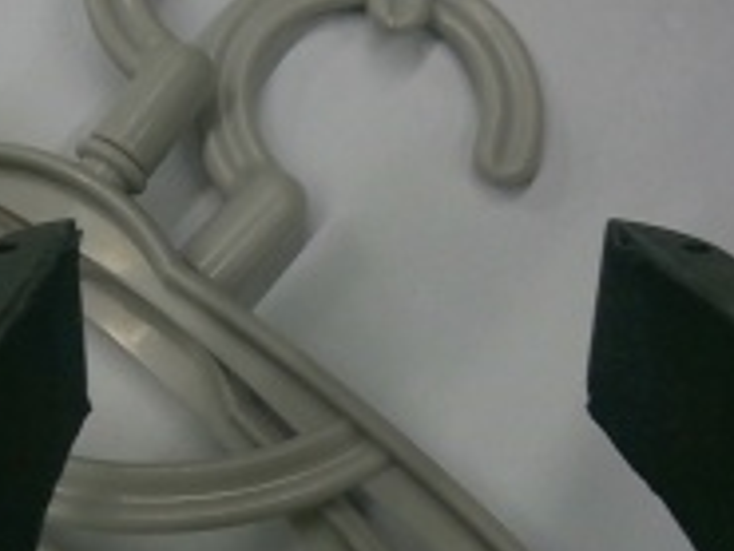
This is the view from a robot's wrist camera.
### Can you tell me whether the spot at pixel (732, 521) or the spot at pixel (585, 21) is closer to the camera?
the spot at pixel (732, 521)

### Work out how far the spot at pixel (13, 307) is from the camera's viewpoint. [metres]
about 0.078 meters

### Please report the distance between the lens and the spot at pixel (573, 25). [metres]
about 0.174 meters

### Please tell me the depth of the spot at pixel (430, 438) as seen from the camera. [metres]
about 0.154 meters

### Checking: how far is the spot at pixel (688, 156) from my camera right now (metres)?
about 0.168 meters

### the camera and the spot at pixel (394, 176) more than 0.11 meters apart?
yes

